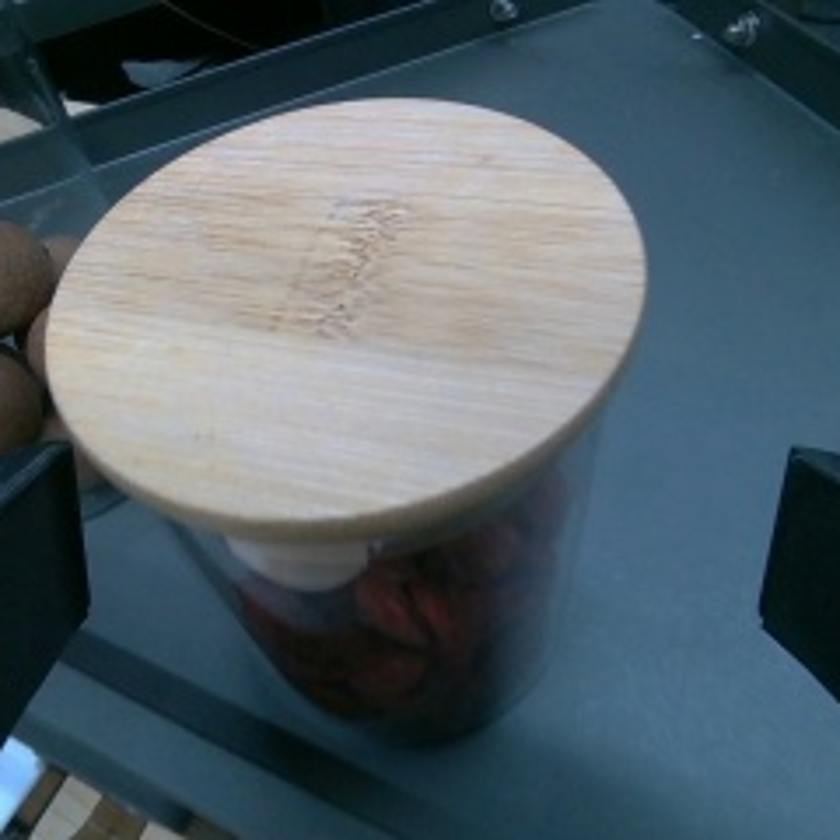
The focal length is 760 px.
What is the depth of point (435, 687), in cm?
11.3
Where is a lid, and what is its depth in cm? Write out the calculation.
Pixel: (348, 302)
Edges: (50, 320), (635, 320)
Apparent span = 635 - 50 = 585 px
True span ≈ 6.3 cm
Depth = focal length · true span / apparent span = 760 · 6.3 / 585 = 8.2 cm
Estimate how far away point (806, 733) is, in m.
0.128
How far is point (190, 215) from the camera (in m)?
0.095
